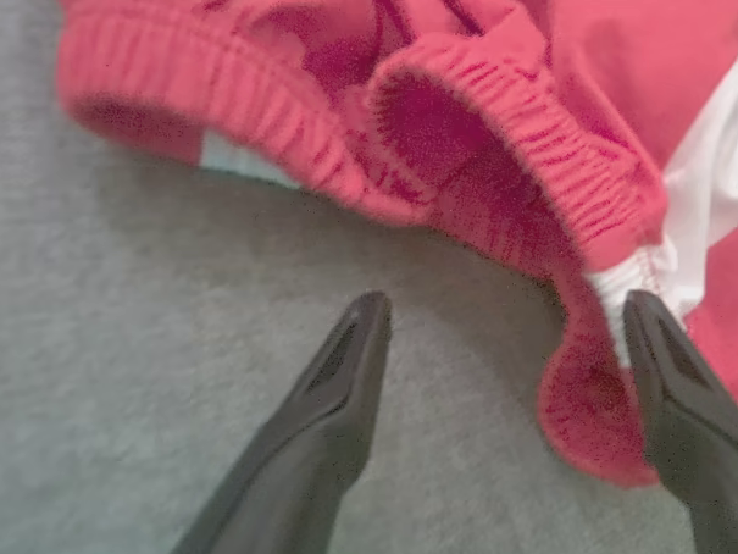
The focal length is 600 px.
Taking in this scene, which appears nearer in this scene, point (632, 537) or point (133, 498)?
point (133, 498)

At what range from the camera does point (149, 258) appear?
11.7 centimetres

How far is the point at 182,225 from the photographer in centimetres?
12.3

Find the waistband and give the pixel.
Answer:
[503, 151]

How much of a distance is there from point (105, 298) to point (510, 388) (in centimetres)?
8.7

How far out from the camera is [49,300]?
0.106m

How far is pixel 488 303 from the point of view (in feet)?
0.503

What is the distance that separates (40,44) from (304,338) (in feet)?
0.257

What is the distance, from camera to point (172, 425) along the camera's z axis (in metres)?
0.105

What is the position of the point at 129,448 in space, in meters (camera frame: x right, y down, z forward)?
(-0.036, 0.026, 0.101)

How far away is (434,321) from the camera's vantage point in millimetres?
141

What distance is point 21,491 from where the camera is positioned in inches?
3.65

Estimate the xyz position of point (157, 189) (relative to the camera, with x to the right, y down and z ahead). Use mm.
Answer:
(-39, -17, 124)

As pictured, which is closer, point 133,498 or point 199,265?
point 133,498

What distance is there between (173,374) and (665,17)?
0.420ft

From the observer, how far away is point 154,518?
9.8 centimetres

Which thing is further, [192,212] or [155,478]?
[192,212]

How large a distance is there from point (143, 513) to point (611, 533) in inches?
4.11
